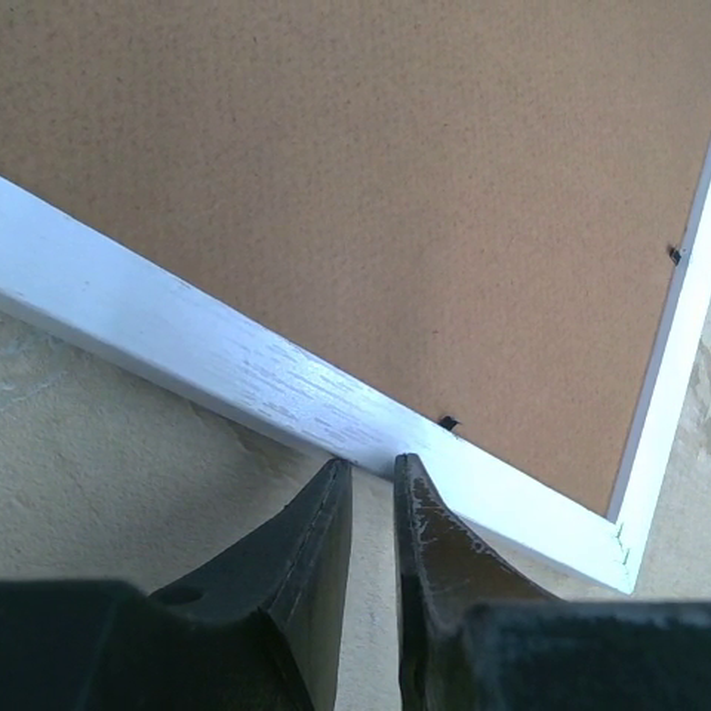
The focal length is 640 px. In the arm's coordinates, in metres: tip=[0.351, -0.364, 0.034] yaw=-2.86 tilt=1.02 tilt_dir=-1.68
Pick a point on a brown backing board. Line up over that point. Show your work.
Brown backing board: at (403, 169)
Where the gripper would land: (336, 463)
Error right in the picture ≈ 0.019 m
Error up in the picture ≈ 0.082 m
Picture right, in the arm's axes = (cos(yaw), sin(yaw)) = (cos(-2.86), sin(-2.86)) = (-0.961, -0.278)
Picture up, in the arm's axes = (-sin(yaw), cos(yaw)) = (0.278, -0.961)
Move = error right * picture right + error up * picture up = 0.019 * (-0.961, -0.278) + 0.082 * (0.278, -0.961) = (0.005, -0.084) m
New position = tip + move = (0.351, -0.364) + (0.005, -0.084) = (0.356, -0.448) m
Distance to move = sqrt(0.005^2 + (-0.084)^2) = 0.084 m
Lined up to begin with (within 0.02 m)? 0.084 >= 0.02, so no
